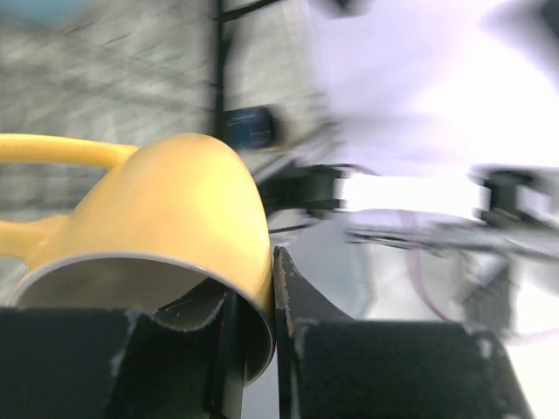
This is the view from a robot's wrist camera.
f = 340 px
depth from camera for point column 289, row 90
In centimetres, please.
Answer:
69.0 cm
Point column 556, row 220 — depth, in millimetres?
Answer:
439 mm
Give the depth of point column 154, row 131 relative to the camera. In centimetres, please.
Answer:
43.6 cm
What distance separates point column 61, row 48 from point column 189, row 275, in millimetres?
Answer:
336 mm
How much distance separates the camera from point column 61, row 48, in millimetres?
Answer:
349 mm
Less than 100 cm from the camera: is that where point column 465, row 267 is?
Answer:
Yep
